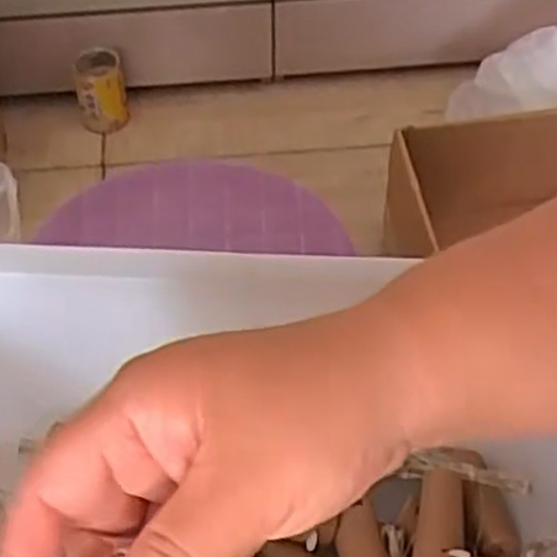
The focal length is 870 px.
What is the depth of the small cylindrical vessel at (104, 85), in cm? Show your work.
Opposite edges: (94, 47), (107, 133)
Real size ≈ 12.0 cm
Size in the image = √((107 - 94)² + (133 - 47)²) = 87 px
Distance from the camera = focal length × real size / size in the image = 870 × 12.0 / 87 = 120.0 cm
